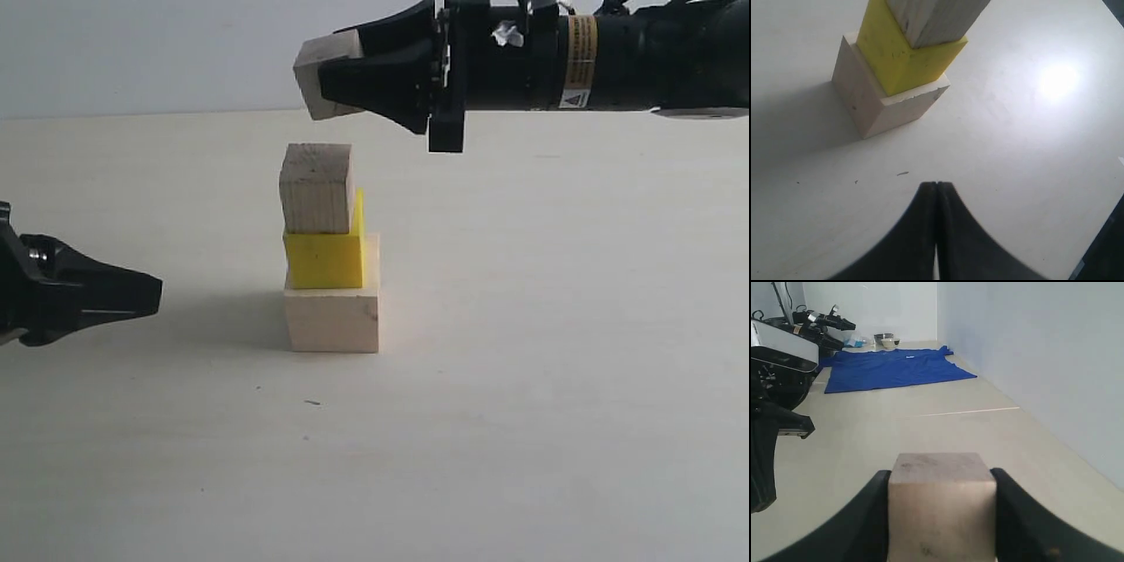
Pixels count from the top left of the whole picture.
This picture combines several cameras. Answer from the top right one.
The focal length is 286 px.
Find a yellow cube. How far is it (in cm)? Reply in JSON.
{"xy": [905, 55], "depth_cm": 21.1}
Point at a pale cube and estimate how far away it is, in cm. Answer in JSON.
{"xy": [899, 112], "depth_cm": 28.6}
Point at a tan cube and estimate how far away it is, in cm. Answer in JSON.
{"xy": [934, 20], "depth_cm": 18.8}
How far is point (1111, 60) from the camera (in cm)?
64.8
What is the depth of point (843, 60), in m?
0.28
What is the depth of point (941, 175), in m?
0.34
